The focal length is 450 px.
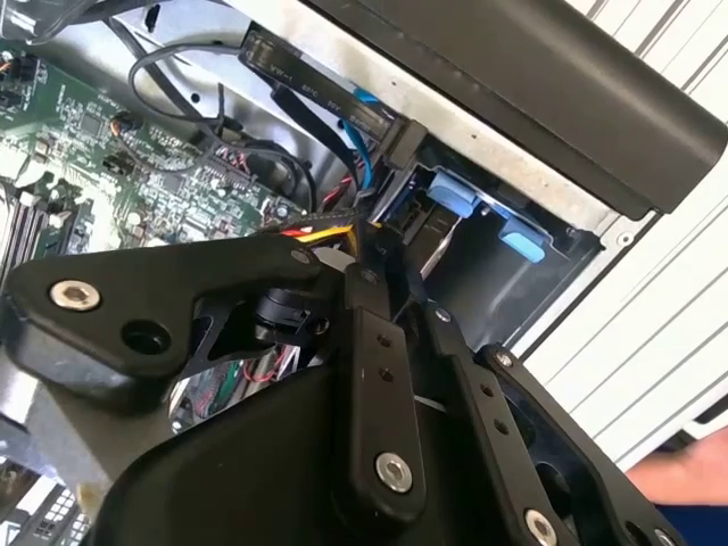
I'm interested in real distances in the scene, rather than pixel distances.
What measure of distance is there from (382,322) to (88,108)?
0.281 metres

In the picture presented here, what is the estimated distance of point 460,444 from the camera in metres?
0.082

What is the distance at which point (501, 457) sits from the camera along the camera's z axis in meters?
0.074

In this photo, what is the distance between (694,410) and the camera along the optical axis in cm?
39.7

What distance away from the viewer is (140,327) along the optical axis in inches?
2.78

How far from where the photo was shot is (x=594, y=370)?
0.379m

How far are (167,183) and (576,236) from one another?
25.5cm

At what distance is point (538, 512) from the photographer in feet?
0.219

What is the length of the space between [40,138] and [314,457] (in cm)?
32.3

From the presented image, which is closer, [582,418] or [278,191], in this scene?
[278,191]

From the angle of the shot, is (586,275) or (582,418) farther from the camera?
(582,418)

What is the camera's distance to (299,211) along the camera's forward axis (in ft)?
1.002

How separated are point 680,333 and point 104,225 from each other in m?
0.450

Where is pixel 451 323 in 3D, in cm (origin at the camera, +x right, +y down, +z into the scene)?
(2.3, 1.4, 11.9)

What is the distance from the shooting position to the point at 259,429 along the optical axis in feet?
0.226

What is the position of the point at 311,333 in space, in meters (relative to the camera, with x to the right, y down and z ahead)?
(-0.013, 0.015, 0.113)

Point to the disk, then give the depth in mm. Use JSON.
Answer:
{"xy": [455, 195], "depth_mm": 151}
